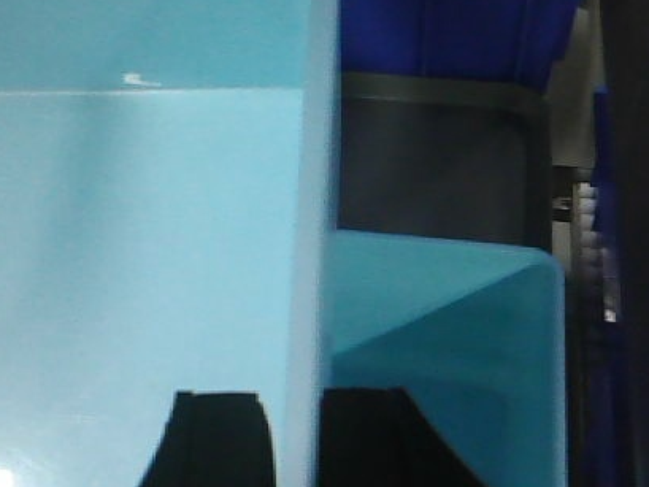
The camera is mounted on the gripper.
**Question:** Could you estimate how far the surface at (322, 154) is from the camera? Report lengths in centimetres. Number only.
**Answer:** 14.4

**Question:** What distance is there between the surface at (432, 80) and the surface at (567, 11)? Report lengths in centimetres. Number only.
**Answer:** 9.9

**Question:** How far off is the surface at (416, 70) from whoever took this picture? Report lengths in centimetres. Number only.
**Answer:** 56.7

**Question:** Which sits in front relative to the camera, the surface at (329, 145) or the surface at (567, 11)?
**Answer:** surface at (329, 145)

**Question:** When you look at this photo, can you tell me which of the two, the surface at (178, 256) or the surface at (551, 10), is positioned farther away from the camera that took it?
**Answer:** surface at (551, 10)

